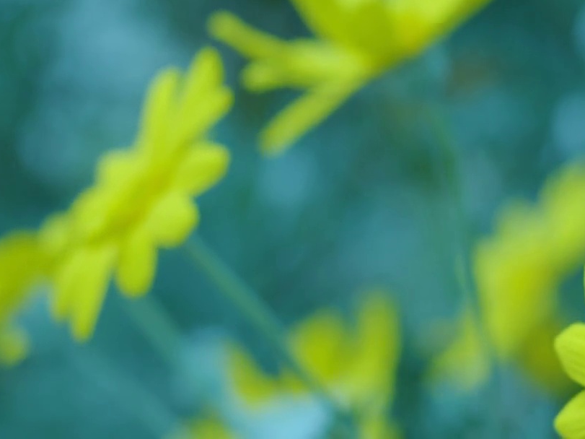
What is the true length of the blurred yellow flower near 143,193, not its size in pixels?
A) 0.055 m
B) 0.032 m

A)

Report the depth value at the blurred yellow flower near 143,193.
A) 0.192 m
B) 0.133 m
C) 0.093 m
D) 0.276 m

D)

